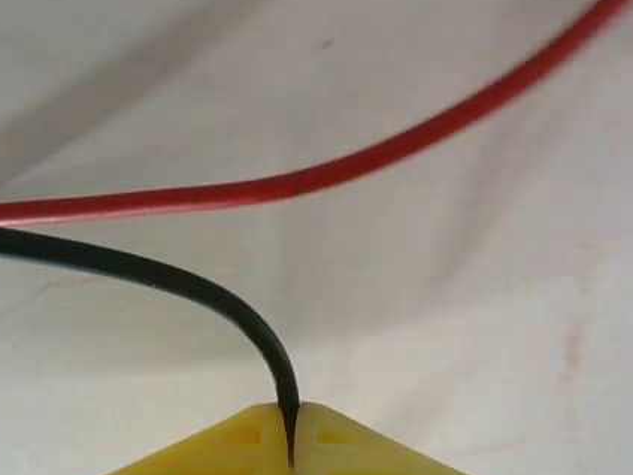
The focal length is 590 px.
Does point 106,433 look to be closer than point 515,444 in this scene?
Yes

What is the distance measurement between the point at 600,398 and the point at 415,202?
3.06 inches

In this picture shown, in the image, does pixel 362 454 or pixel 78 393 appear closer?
pixel 362 454

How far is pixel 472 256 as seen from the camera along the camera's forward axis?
10.6cm

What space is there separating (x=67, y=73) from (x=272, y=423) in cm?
5.5

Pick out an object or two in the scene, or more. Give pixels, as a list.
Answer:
- black cable (108,256)

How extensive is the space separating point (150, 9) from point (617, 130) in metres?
0.08

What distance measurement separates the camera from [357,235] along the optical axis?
0.317 feet

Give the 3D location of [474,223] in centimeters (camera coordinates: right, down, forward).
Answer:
(2.7, -0.2, 10.2)

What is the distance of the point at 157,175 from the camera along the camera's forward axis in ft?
0.27

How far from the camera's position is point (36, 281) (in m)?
0.09

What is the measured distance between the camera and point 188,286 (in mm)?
81

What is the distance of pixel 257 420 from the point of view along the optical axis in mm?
86

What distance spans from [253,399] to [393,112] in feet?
0.19

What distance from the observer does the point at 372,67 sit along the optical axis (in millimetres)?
82

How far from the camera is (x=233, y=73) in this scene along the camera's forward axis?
7.8 cm

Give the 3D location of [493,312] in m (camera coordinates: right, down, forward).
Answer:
(0.034, 0.014, 0.115)

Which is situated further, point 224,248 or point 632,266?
point 632,266
